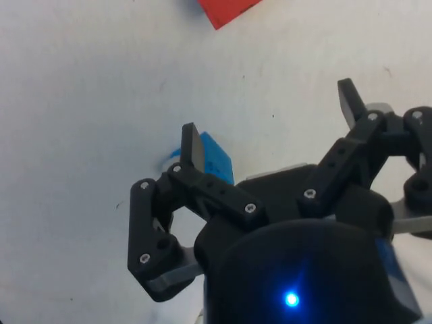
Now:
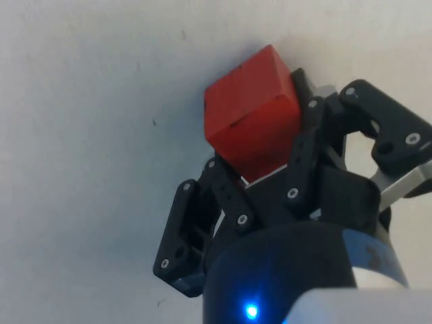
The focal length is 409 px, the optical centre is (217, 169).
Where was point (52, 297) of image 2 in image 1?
[18, 190]
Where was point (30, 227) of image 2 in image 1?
[10, 103]
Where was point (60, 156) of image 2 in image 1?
[48, 27]
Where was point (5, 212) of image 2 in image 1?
out of view
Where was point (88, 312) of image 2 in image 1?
[50, 211]
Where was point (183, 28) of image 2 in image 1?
out of view
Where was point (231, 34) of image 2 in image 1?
out of view
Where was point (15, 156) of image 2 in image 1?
[10, 22]
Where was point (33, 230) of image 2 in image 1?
[12, 107]
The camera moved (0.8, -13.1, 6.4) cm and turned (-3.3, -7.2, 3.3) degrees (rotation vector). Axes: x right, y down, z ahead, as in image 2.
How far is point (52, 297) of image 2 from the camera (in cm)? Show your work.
Same point in image 1: (18, 190)
Lens distortion: small
With the camera's turn undone = (18, 190) rotated by (3.3, 7.2, -3.3) degrees = (79, 175)
Shift in y = 175 - 297 = -122 px
Pixels from centre = 175 - 169 = 6 px
Depth = (focal length * move down - pixels from centre * move ahead) / shift = (409 * (-13.1) - 6 * 6.4) / (-122) = (-5357.9 - 38.4) / (-122) = -5396.3 / (-122) = 44.2 cm
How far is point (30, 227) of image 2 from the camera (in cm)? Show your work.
Same point in image 1: (10, 103)
Lens distortion: small
With the camera's turn undone = (10, 103) rotated by (3.3, 7.2, -3.3) degrees = (65, 93)
Shift in y = 93 - 227 = -134 px
Pixels from centre = 93 - 169 = -76 px
Depth = (focal length * move down - pixels from centre * move ahead) / shift = (409 * (-13.1) - (-76) * 6.4) / (-134) = (-5357.9 - (-486.4)) / (-134) = -4871.5 / (-134) = 36.4 cm
